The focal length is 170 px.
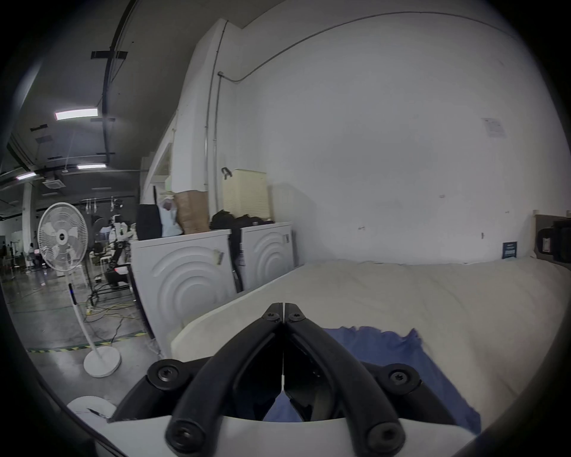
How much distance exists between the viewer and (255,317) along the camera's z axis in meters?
0.59

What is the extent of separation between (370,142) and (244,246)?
1211mm

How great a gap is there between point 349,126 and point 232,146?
152.0cm

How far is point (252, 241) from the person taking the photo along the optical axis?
111.6 centimetres

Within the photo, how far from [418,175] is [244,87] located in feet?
8.23

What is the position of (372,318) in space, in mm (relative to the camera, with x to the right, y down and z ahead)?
(301, 309, 486)

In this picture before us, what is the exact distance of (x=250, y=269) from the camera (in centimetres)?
109.8

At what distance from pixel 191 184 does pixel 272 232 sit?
1.11 metres

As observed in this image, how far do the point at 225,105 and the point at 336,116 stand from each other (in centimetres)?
165.1

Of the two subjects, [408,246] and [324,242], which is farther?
[324,242]

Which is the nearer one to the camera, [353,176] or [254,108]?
[353,176]

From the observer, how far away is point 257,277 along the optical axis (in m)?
1.14

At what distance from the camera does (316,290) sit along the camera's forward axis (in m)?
0.79

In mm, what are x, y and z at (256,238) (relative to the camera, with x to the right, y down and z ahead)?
(-202, 60, 1148)

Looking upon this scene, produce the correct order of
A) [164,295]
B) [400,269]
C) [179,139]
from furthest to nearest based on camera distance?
[179,139], [400,269], [164,295]

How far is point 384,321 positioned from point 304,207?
1221 millimetres

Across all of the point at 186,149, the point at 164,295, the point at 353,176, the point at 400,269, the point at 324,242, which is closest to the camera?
the point at 164,295

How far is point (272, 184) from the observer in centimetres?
174.8

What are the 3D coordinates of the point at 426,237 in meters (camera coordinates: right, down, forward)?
(0.995, 0.056, 0.924)

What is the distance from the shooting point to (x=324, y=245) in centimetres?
144.9

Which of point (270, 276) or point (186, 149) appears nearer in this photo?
point (270, 276)

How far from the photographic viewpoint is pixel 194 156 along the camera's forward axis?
5.350 feet

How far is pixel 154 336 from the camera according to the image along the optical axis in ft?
1.85
